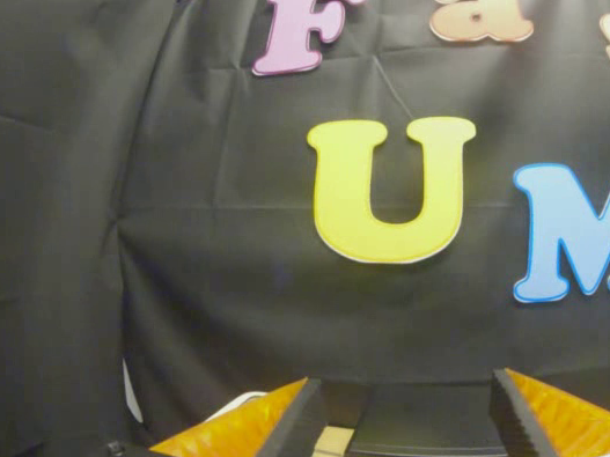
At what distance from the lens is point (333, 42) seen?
31.89 inches

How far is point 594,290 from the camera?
0.547 metres

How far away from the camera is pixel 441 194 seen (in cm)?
67.4

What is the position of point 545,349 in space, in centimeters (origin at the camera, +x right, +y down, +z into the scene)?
(45.3, 28.2, 57.5)

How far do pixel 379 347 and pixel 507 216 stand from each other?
387mm

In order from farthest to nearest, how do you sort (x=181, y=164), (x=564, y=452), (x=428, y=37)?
(x=181, y=164), (x=428, y=37), (x=564, y=452)

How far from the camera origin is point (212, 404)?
2.715 ft

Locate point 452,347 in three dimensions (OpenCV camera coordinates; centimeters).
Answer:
(27.3, 26.8, 64.2)

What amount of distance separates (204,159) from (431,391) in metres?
0.734

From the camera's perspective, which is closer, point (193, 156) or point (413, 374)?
point (413, 374)

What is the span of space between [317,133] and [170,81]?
1.629 feet

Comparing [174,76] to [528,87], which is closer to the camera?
[528,87]

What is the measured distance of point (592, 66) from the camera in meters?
0.577

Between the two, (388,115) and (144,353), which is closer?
(388,115)

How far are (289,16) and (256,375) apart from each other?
3.348 feet

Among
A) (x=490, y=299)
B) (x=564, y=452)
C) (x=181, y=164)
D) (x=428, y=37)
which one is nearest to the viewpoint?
(x=564, y=452)

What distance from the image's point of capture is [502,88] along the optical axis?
65.8cm

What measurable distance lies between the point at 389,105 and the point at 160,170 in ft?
1.889

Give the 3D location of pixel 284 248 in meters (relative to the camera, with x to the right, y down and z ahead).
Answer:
(-0.044, 0.046, 0.763)

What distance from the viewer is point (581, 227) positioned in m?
0.569

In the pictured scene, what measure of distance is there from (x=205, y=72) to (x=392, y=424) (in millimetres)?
992

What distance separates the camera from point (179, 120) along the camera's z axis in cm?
88.8

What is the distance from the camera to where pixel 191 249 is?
2.717 feet
